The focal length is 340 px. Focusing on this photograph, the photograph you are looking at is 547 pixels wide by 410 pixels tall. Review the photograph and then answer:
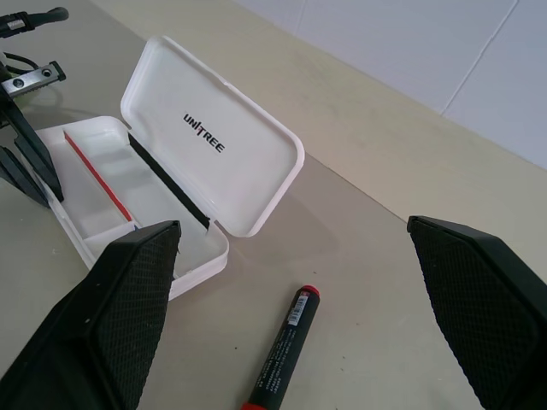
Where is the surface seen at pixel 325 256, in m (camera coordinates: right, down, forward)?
(0.050, 0.047, 0.298)

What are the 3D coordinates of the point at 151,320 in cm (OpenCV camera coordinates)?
(-2.7, 2.7, 7.7)

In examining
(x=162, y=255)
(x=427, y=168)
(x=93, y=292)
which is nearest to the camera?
(x=93, y=292)

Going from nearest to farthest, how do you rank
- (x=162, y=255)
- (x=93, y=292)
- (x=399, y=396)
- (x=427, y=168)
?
(x=93, y=292), (x=162, y=255), (x=399, y=396), (x=427, y=168)

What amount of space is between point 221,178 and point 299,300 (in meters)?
0.12

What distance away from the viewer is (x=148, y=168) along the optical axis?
1.050 feet

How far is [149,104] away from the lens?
0.32m

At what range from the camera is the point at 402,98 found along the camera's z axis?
0.61 meters

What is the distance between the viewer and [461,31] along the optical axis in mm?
504

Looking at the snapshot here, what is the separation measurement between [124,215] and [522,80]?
0.58 meters

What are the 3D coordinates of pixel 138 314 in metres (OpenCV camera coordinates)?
(-0.027, 0.024, 0.071)

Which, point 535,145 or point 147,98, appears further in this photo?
point 535,145

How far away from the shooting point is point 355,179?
403mm

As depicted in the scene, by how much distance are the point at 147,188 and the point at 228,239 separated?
9.0 cm

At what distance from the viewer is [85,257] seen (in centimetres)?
23.4

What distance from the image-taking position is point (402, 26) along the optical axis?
1.802 ft

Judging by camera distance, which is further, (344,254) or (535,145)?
(535,145)

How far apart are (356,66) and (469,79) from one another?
194 millimetres

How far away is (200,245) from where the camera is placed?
273 mm

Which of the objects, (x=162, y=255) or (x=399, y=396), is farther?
(x=399, y=396)

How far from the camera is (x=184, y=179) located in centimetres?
29.7

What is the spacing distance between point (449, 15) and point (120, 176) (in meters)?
0.52

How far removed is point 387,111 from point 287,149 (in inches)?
14.84
